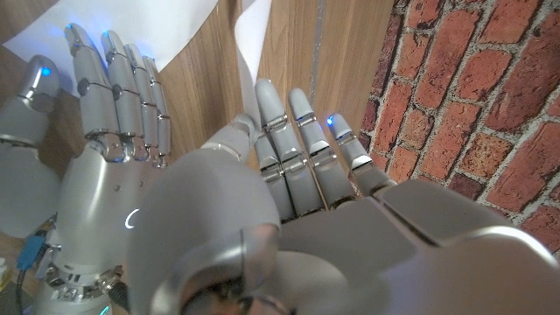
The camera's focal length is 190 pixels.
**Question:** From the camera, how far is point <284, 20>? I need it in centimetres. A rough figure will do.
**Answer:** Somewhere near 30 centimetres.

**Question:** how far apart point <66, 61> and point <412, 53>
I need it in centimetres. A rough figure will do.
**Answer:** Roughly 61 centimetres in a straight line.

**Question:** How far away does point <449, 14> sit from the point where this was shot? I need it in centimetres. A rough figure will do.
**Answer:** It's 40 centimetres away.

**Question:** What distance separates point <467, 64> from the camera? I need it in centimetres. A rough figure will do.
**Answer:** The camera is 40 centimetres from point <467, 64>.

